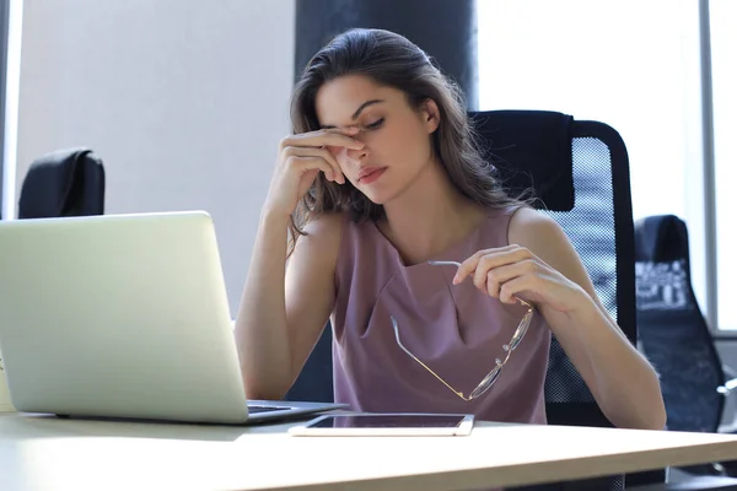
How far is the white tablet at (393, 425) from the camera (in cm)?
191.6
